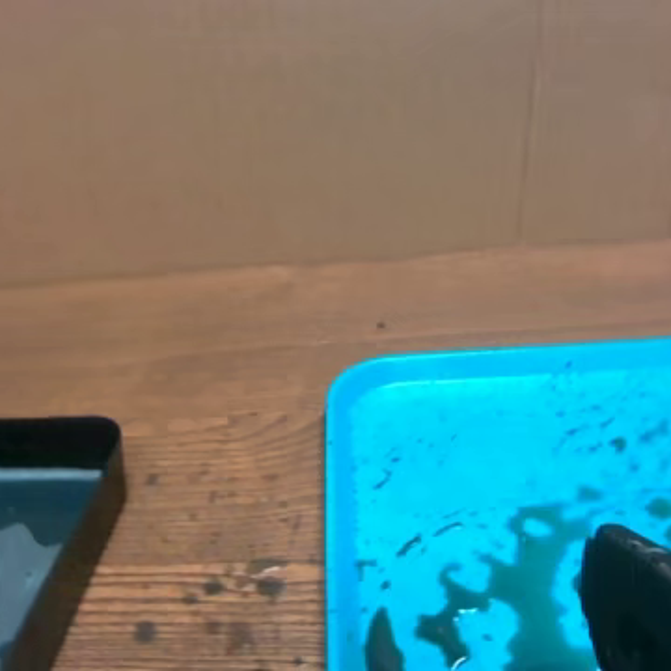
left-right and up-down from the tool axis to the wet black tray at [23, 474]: left 163 mm, down 166 mm
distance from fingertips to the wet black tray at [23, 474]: 323 mm
